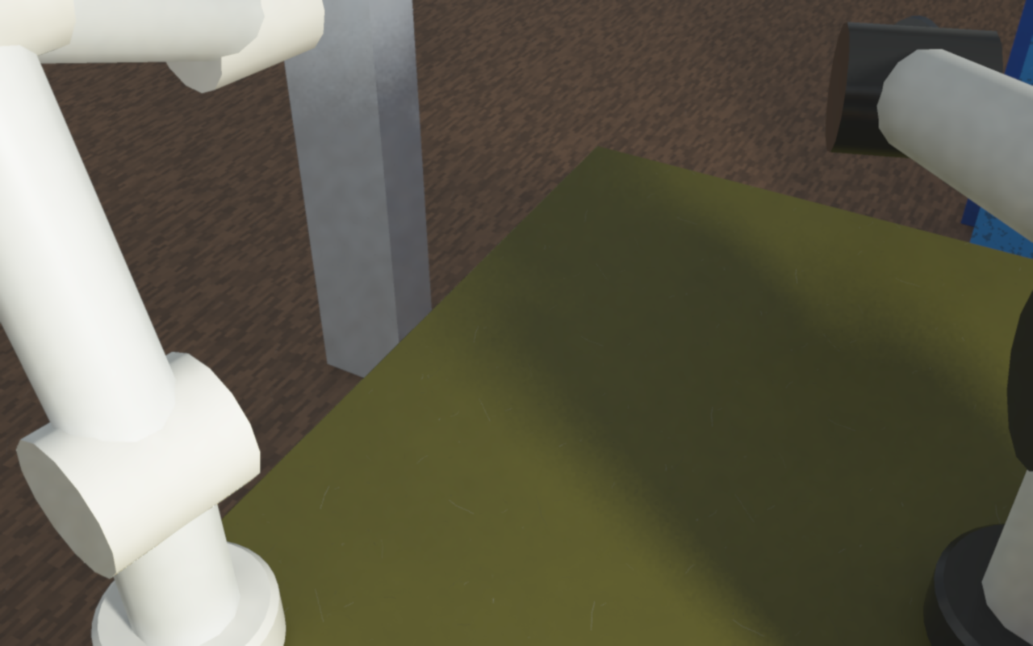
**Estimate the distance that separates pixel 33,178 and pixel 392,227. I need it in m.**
I'd say 1.26m.

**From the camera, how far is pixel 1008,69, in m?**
Looks like 2.10m.

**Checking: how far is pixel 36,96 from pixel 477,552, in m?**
approx 0.36m

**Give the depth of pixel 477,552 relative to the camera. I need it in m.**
Close to 0.66m.

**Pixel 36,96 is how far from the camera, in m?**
Estimated at 0.43m.

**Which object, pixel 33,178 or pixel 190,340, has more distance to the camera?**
Pixel 190,340, by depth.

